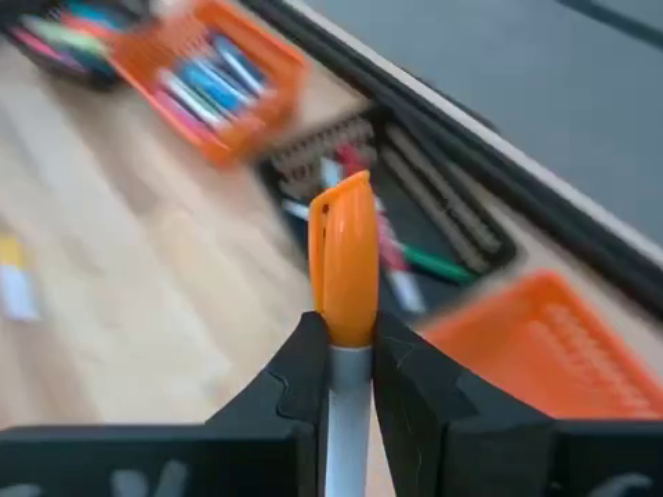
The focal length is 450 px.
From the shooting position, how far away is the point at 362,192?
96mm

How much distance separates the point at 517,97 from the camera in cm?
150.6

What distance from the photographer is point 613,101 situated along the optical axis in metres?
1.460

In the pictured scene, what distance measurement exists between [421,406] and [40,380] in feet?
1.093

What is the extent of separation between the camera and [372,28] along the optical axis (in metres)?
1.742

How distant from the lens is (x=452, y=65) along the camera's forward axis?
160.6 centimetres

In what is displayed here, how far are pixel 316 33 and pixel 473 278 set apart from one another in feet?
0.913

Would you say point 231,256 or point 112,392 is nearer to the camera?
point 112,392

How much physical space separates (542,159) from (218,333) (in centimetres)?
132.4

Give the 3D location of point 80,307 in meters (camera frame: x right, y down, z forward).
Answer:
(-0.193, 0.045, 0.332)

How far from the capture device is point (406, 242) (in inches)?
12.78

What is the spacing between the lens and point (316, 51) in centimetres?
42.6

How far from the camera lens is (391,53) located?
1667mm

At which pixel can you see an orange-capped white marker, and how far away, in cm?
(344, 269), 9.5 cm

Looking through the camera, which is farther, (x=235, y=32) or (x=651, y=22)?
(x=651, y=22)

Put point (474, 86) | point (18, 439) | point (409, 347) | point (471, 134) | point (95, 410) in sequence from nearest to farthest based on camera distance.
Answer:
point (18, 439) → point (409, 347) → point (95, 410) → point (471, 134) → point (474, 86)

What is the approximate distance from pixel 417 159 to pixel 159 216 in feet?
0.695

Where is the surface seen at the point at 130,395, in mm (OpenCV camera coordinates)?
(-137, 100, 296)
